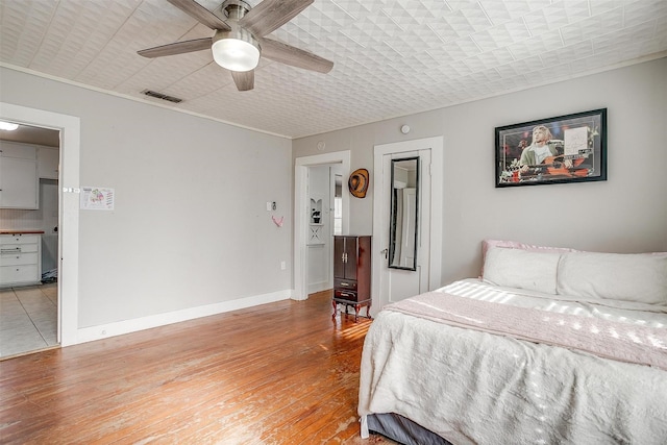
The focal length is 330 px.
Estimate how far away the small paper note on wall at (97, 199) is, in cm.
335.0
